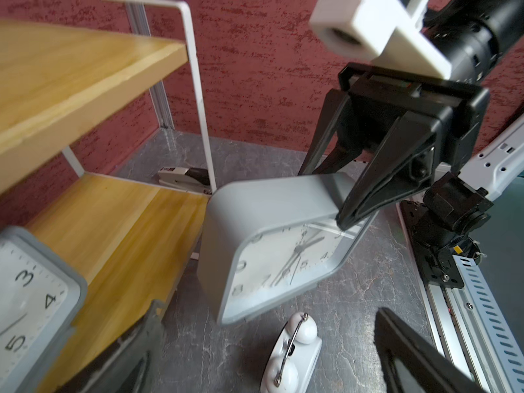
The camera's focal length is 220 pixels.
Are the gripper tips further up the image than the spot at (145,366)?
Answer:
Yes.
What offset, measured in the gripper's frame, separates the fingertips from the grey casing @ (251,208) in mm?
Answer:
Relative to the jaws and in their own frame, the grey casing @ (251,208) is 10 mm left, 22 mm up and 51 mm forward.
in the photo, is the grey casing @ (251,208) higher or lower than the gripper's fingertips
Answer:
The grey casing @ (251,208) is higher in the photo.
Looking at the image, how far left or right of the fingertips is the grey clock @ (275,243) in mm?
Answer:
The arm's lateral step to align the jaws with the grey clock @ (275,243) is 5 mm right.
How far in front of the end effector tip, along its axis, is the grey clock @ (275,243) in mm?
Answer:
In the pointing direction, the distance still to close between the jaws and the grey clock @ (275,243) is 66 mm.
